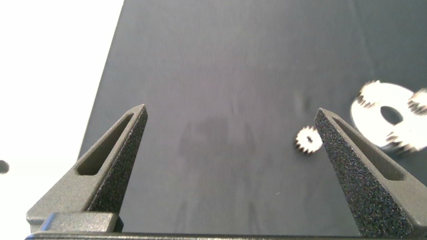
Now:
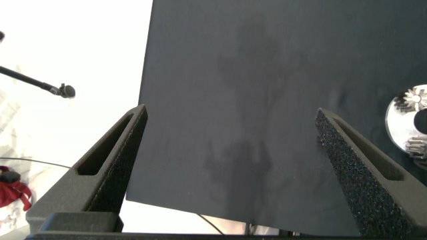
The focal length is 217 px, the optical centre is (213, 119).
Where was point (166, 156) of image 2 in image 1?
hidden
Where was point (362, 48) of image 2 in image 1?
[312, 61]
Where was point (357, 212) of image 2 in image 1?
on the gripper
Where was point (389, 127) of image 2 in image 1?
[360, 124]
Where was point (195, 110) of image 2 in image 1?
[153, 130]
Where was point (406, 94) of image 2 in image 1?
[364, 91]
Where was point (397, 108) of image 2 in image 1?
[360, 106]
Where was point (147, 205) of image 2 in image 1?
out of view
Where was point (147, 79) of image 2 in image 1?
[99, 103]
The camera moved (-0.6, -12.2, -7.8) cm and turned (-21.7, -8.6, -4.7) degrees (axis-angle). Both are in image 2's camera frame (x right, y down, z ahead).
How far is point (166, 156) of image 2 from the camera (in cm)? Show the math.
Match in image 1: hidden, so can't triangulate
Depth by eye ≈ 48.0 cm
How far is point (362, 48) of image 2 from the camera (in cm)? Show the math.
Match in image 1: (312, 61)
Lens distortion: small
With the camera's turn undone = (312, 61) rotated by (21.7, 8.6, 4.7) degrees = (392, -41)
Disparity in y = -41 - 48 = -89 px
Pixels from centre = -41 - 119 = -160 px
Depth = (focal length × move down - pixels from centre × move ahead) / disparity = (217 × (-12.2) - (-160) × (-7.8)) / (-89) = (-2647.4 - 1248) / (-89) = -3895.4 / (-89) = 43.8 cm
